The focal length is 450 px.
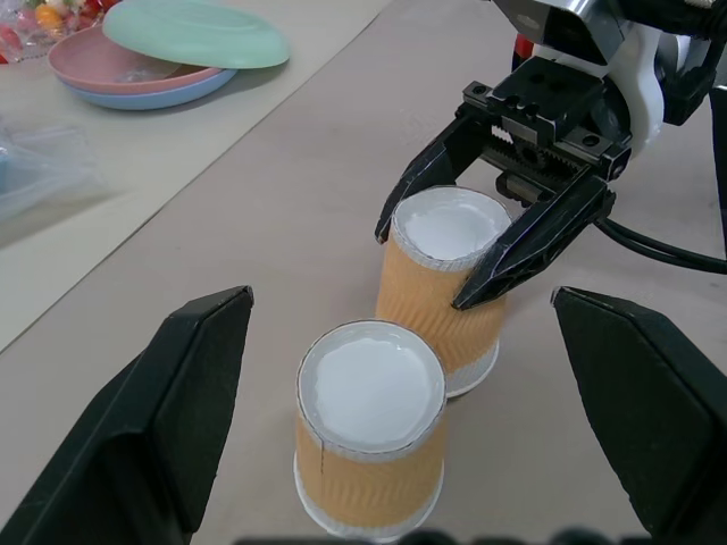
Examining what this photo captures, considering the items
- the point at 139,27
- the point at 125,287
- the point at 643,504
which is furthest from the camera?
the point at 139,27

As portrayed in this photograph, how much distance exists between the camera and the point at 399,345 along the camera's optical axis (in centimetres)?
16.1

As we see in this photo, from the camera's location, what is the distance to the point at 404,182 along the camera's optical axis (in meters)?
0.22

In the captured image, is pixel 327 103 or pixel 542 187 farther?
pixel 327 103

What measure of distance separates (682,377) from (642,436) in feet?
0.04

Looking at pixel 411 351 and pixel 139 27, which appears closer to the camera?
pixel 411 351

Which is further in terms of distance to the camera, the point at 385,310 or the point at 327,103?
the point at 327,103

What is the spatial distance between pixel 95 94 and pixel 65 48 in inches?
4.01

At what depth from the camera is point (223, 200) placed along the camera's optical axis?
0.34 meters

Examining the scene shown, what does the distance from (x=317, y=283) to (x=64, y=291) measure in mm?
162

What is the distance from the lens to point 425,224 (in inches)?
7.65

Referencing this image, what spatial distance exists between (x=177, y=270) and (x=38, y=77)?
0.37 m

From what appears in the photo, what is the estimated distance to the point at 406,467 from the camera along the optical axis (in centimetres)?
15.3

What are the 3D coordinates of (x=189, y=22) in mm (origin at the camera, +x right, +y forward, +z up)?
(-182, 463, 265)

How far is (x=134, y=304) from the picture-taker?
0.906 feet

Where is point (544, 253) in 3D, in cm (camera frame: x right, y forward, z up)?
(7.1, 17.5, 0.8)

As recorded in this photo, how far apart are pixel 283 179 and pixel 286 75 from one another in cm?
18.6

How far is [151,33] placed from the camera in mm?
424

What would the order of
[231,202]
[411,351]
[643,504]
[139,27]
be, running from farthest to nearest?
[139,27], [231,202], [411,351], [643,504]

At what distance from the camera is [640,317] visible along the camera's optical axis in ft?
0.25

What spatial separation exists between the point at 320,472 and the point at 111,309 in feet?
0.61

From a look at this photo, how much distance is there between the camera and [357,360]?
15.9 centimetres

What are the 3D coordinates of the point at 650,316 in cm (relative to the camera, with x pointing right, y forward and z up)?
(5.0, 7.8, -0.7)
